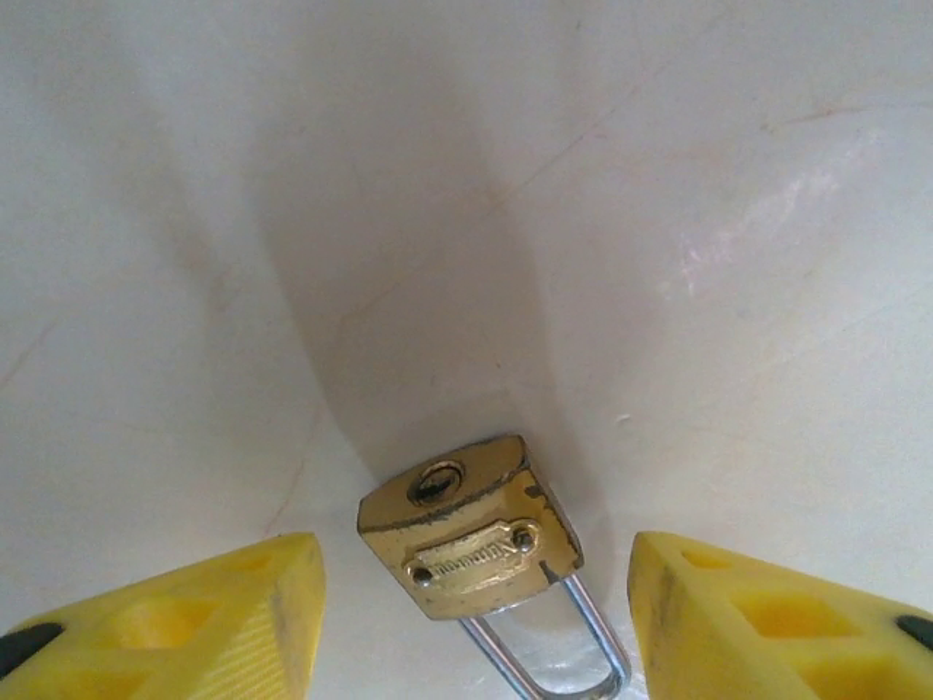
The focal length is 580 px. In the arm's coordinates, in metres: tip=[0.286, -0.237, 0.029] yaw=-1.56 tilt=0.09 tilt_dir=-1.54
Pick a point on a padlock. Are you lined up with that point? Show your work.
Padlock: at (468, 528)
Spot straight below the gripper: (476, 562)
Gap right in the image ≈ -0.002 m
Gap up in the image ≈ 0.012 m
Image right, in the arm's axes = (cos(yaw), sin(yaw)) = (cos(-1.56), sin(-1.56)) = (0.011, -1.000)
Image up, in the arm's axes = (-sin(yaw), cos(yaw)) = (1.000, 0.011)
Move = gap right · image right + gap up · image up = -0.002 · (0.011, -1.000) + 0.012 · (1.000, 0.011) = (0.012, 0.002) m
Target = tip + move = (0.286, -0.237) + (0.012, 0.002) = (0.298, -0.235) m
Distance to move = √(0.012² + 0.002²) = 0.012 m
Lined up (within 0.02 m)? 0.012 < 0.02, so yes
